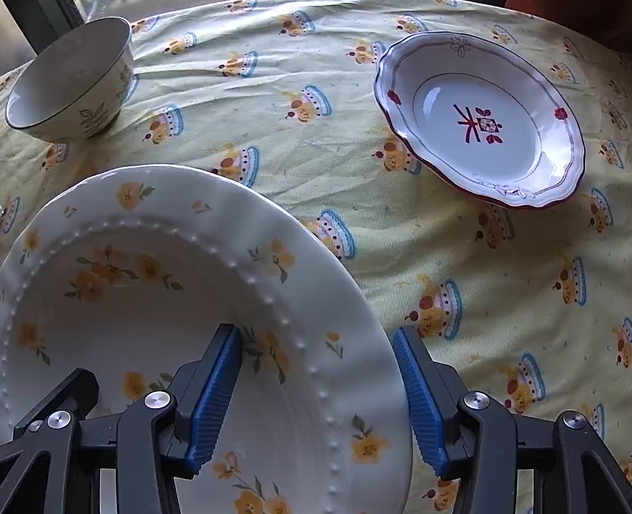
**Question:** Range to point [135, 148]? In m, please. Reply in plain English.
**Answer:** About 0.239 meters.

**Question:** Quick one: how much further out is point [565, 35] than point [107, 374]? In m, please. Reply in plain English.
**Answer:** Just about 0.168 meters.

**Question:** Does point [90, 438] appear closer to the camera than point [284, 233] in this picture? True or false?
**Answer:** True.

